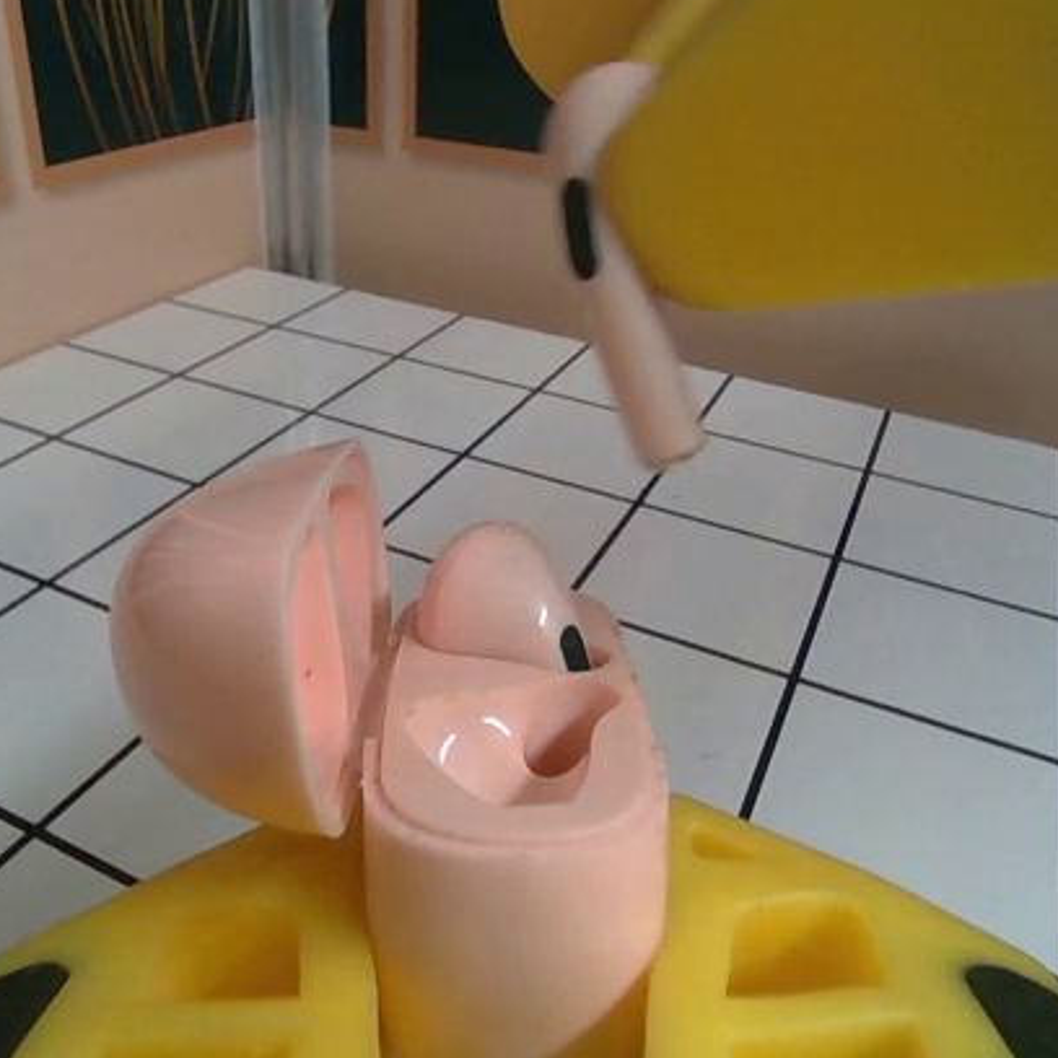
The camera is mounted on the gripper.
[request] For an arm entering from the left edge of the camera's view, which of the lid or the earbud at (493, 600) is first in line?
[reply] the lid
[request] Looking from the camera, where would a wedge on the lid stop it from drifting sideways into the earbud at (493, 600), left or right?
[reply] right
